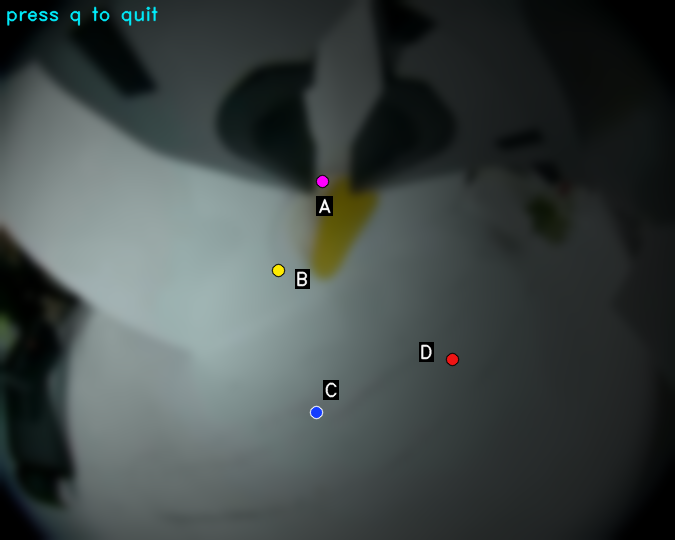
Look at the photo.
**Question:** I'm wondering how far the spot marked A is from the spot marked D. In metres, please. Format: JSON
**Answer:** {"result_m": 0.333}

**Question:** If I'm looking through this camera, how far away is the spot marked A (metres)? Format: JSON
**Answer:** {"result_m": 0.188}

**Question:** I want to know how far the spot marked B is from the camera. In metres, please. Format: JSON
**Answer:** {"result_m": 0.250}

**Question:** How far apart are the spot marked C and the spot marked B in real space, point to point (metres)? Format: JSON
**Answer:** {"result_m": 0.222}

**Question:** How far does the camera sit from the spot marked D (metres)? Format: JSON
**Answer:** {"result_m": 0.233}

